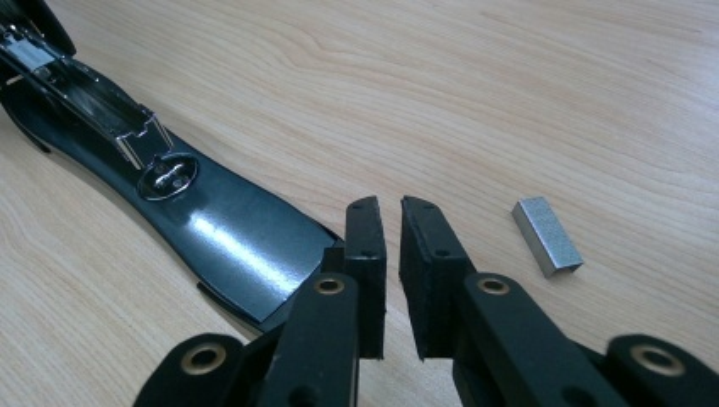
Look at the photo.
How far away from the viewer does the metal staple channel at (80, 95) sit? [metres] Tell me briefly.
From the lens, the metal staple channel at (80, 95) is about 0.162m away.
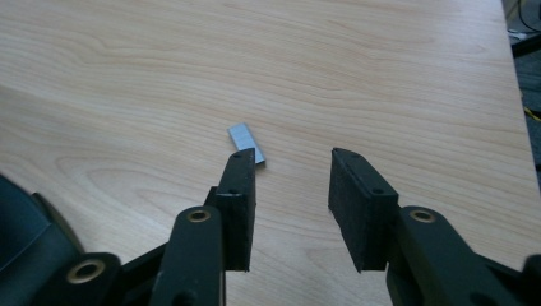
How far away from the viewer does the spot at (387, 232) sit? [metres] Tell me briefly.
From the lens, the spot at (387, 232) is about 0.074m away.
